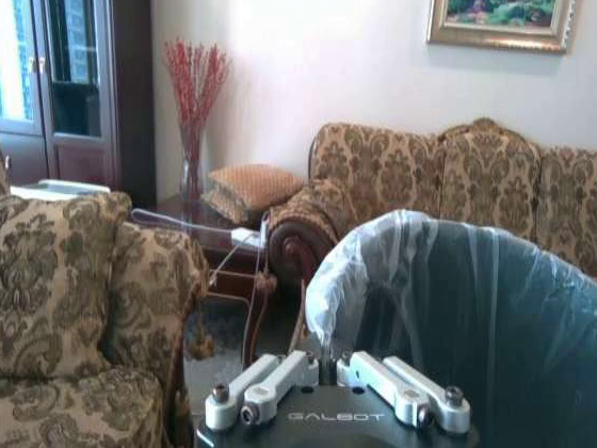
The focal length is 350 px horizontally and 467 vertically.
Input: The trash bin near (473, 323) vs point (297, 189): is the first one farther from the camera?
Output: no
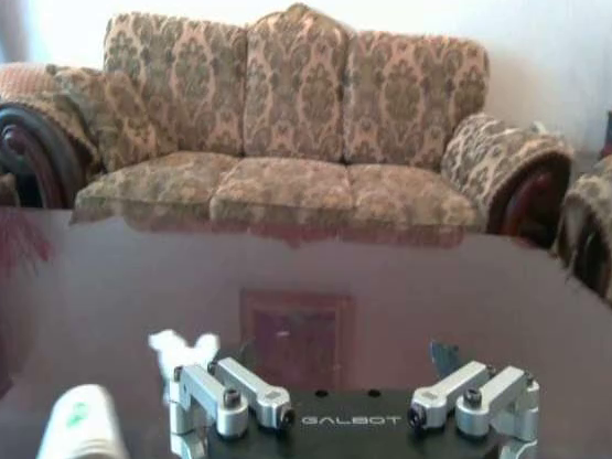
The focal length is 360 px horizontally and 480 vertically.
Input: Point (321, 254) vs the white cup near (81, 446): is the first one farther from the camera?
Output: yes
